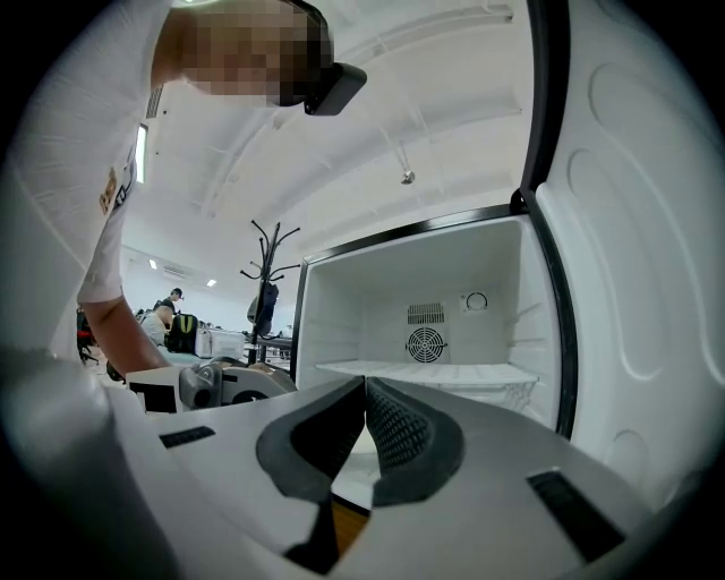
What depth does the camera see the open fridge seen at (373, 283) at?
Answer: 39.7 centimetres.
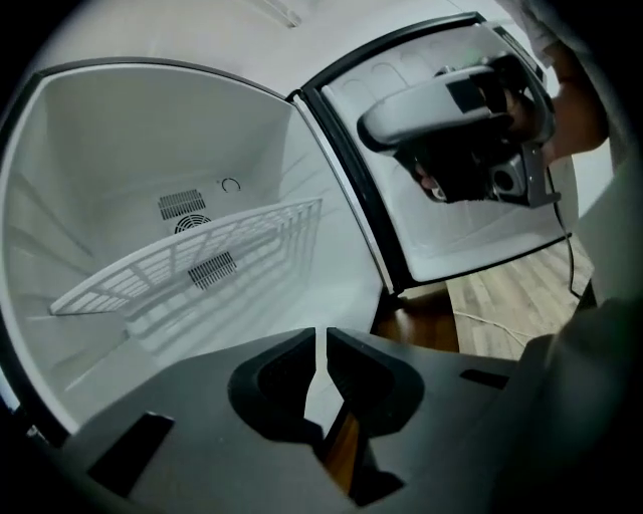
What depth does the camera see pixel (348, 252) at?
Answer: 31.1 centimetres.
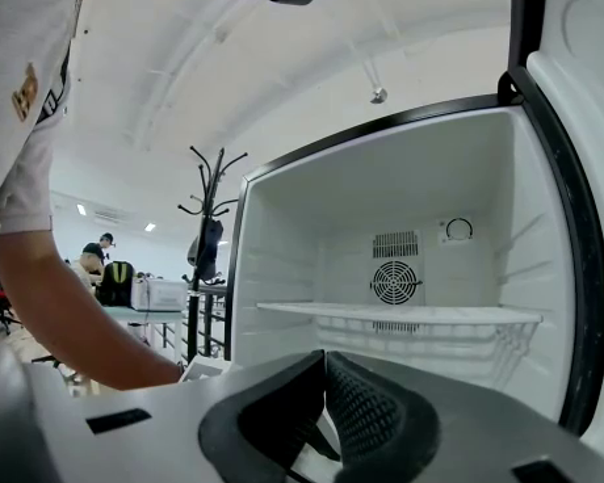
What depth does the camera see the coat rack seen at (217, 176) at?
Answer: 105.3 centimetres.
